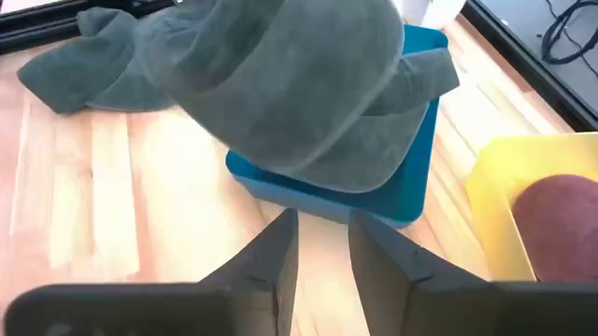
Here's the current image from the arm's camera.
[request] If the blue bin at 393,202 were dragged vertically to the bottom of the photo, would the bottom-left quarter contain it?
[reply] no
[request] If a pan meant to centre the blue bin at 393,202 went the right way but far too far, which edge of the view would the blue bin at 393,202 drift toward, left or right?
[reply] left
